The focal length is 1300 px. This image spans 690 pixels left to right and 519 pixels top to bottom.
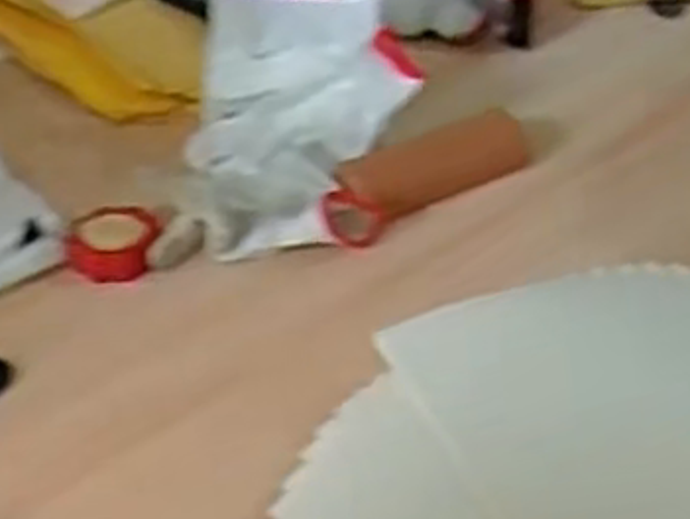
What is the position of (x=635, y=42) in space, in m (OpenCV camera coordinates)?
(0.258, -0.193, 1.148)

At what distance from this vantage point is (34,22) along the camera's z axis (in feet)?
3.872

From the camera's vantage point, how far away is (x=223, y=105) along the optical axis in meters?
1.011

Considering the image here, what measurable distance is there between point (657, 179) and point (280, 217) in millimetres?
295

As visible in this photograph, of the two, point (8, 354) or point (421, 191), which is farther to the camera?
point (421, 191)

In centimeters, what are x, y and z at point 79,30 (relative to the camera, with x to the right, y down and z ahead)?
(-22.8, -19.7, 115.3)

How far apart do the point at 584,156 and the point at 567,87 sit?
0.331ft

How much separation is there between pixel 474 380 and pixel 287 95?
339 millimetres

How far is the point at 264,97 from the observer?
99.6cm

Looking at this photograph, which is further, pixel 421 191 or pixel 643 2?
pixel 643 2

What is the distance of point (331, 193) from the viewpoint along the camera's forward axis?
3.031 ft

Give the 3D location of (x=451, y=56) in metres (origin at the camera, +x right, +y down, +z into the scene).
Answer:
(0.093, -0.178, 1.147)

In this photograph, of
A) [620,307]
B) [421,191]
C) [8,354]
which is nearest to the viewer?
[620,307]

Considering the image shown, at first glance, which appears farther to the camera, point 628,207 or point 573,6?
point 573,6

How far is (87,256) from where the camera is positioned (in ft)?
3.083

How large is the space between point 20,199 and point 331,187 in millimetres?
230

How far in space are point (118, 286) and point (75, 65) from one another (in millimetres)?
285

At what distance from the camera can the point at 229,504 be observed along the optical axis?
75.8 centimetres

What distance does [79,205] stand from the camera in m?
0.985

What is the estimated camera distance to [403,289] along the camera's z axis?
2.995 feet

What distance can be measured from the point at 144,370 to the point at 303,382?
10.8 centimetres

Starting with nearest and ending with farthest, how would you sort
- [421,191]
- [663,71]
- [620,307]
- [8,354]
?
1. [620,307]
2. [8,354]
3. [421,191]
4. [663,71]

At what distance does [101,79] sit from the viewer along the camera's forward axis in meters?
1.122
